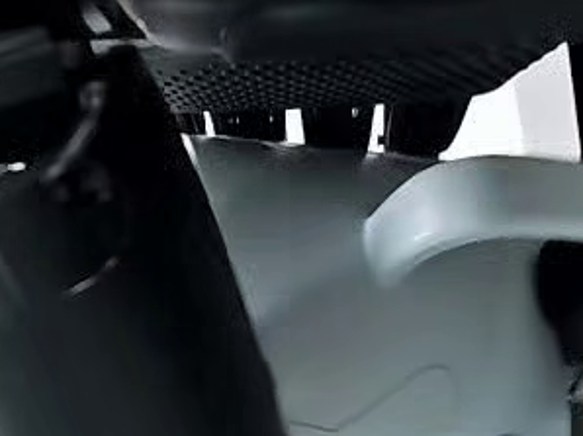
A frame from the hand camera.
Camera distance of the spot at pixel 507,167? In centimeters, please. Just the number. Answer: 9.7
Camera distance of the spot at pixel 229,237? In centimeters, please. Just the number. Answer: 9.7
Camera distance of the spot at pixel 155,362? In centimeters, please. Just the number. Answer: 5.9
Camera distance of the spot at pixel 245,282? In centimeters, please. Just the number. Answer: 9.4
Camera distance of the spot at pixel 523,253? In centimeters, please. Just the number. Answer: 11.0
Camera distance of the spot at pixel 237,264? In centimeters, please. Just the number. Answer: 9.5
